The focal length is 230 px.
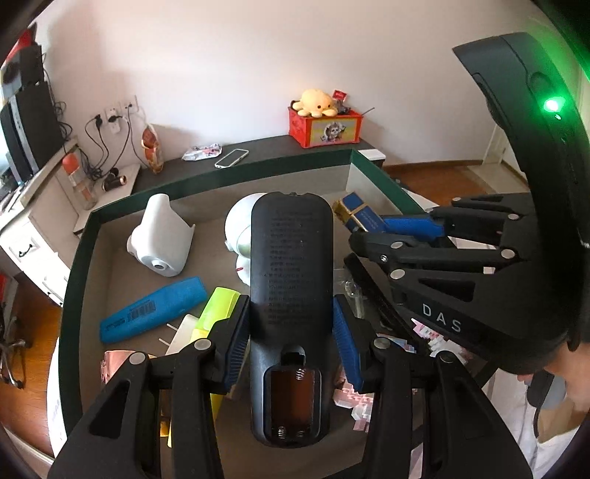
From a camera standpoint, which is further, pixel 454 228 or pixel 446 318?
pixel 454 228

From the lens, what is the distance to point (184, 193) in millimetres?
185

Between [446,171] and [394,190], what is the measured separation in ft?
7.309

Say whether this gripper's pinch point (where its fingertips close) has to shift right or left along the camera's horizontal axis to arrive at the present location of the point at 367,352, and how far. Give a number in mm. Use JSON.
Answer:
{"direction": "right", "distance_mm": 28}

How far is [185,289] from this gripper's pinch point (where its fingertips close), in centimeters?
7.5

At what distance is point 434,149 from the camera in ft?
5.178

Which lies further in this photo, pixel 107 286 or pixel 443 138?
pixel 443 138

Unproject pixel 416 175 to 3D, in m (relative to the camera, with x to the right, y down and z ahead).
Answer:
(1.055, -0.556, 1.616)

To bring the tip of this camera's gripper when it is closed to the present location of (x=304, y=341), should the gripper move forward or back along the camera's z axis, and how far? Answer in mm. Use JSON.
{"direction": "back", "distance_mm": 33}

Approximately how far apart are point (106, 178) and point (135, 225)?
37.19 inches

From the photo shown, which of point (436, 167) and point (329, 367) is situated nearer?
point (329, 367)

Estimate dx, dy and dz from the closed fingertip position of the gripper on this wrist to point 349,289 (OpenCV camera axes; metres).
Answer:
(0.041, -0.002, 0.020)

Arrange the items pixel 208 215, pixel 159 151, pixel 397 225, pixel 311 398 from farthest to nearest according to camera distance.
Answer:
pixel 159 151
pixel 208 215
pixel 397 225
pixel 311 398

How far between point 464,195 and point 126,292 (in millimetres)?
2176

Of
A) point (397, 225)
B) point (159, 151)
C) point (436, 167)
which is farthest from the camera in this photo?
point (436, 167)

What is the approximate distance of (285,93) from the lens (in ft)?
3.075

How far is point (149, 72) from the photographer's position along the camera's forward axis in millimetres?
615

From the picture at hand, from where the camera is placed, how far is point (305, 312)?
102 millimetres

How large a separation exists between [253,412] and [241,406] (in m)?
0.028

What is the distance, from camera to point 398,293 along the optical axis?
89 mm

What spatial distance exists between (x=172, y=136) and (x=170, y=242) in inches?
38.64

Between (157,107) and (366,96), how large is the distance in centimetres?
111.3

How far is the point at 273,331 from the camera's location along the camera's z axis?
99mm

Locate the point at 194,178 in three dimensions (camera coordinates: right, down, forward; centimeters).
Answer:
(-8.2, -5.6, 18.1)

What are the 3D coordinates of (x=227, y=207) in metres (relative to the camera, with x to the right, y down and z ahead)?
(-0.058, -0.033, 0.210)

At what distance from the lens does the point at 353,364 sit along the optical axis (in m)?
0.070

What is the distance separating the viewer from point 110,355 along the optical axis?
87mm
